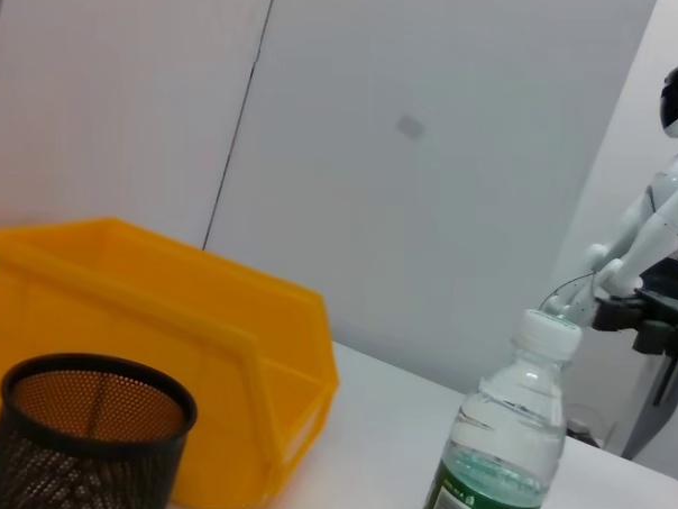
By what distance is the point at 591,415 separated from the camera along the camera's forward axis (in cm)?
215.4

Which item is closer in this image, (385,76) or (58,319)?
(58,319)

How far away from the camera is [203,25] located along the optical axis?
2.191 ft

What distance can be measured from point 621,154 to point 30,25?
211.4cm

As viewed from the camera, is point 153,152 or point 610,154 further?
point 610,154

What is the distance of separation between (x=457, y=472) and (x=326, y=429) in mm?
224

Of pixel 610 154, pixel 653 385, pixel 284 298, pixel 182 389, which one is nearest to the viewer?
pixel 182 389

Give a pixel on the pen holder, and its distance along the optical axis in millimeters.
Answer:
(86,450), 262 millimeters

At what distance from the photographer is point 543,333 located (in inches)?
14.35

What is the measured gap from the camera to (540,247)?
76.0 cm

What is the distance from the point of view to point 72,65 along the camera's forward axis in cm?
50.7

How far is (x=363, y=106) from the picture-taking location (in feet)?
2.57

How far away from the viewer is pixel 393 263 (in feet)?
2.62

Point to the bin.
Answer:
[164,328]

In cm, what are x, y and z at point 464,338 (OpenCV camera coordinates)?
(14.4, 9.7, 79.1)

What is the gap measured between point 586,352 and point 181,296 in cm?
186.5

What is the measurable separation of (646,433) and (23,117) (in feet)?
6.21

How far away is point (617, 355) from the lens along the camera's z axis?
2109 mm

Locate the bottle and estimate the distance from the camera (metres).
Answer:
(502, 441), 0.353 metres

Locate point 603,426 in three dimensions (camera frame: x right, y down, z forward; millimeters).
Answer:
(815, 532, 2143)
